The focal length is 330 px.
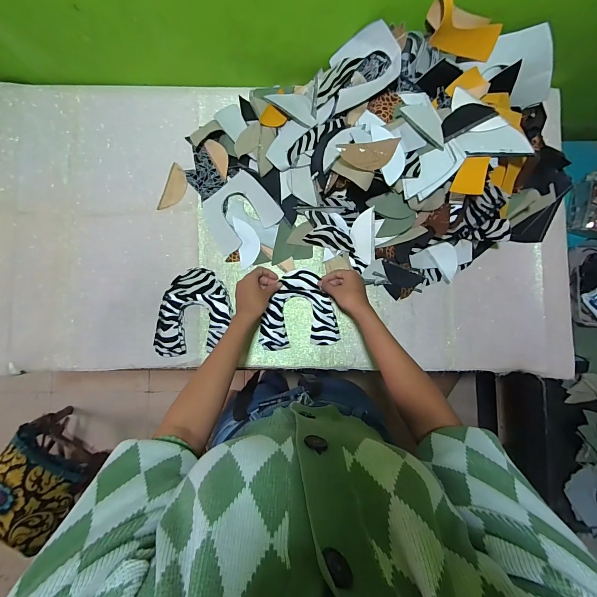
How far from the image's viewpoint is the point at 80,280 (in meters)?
0.667

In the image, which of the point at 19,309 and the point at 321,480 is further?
the point at 19,309

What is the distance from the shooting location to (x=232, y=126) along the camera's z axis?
0.656 meters

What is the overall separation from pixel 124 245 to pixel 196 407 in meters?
0.428

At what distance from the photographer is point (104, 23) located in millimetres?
567

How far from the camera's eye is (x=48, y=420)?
3.755 feet

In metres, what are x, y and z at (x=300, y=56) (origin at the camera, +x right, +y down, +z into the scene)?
(0.005, -0.469, 0.631)

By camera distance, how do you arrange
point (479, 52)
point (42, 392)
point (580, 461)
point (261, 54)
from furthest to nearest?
point (42, 392)
point (580, 461)
point (261, 54)
point (479, 52)

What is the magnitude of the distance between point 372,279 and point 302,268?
0.473ft

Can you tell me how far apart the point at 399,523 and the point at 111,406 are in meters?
1.448

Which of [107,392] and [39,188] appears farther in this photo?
[107,392]

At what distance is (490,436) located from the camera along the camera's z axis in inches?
14.23

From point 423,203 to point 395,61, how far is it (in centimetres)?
24.1

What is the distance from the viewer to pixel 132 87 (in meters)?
0.685

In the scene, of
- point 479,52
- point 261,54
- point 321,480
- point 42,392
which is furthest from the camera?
point 42,392

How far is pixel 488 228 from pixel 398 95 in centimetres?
29.1

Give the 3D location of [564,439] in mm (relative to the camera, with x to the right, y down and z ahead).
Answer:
(621, 330, 759)

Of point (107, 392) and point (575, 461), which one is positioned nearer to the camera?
point (575, 461)

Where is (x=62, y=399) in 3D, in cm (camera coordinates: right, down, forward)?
(-95.8, 41.1, 132.0)

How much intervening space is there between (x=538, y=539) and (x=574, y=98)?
92.2 centimetres

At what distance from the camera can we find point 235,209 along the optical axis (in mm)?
674

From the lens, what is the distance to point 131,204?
2.267ft

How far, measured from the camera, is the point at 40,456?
100.2 centimetres
